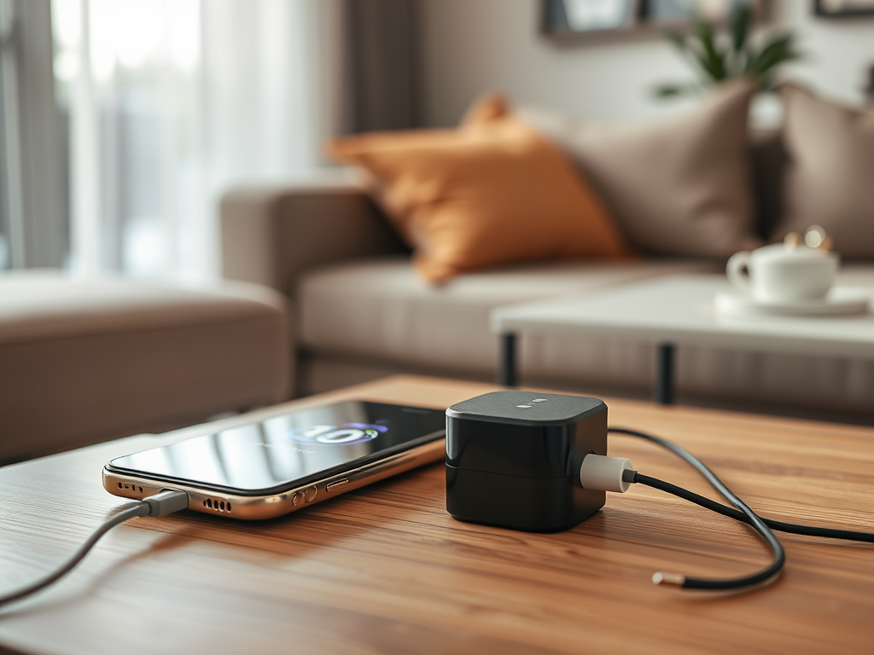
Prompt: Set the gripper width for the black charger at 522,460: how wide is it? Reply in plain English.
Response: The black charger at 522,460 is approximately 1.9 inches in width.

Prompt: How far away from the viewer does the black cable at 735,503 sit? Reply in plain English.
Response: In this image, the depth of the black cable at 735,503 is roughly 19.9 inches.

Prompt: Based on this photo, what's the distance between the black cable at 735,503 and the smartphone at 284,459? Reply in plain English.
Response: The distance from the black cable at 735,503 to the smartphone at 284,459 is 6.2 inches.

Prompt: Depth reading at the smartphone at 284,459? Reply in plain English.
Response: The distance from the camera to the smartphone at 284,459 comes out to 20.6 inches.

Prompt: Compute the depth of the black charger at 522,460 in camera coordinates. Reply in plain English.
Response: The black charger at 522,460 is at a depth of 19.4 inches.

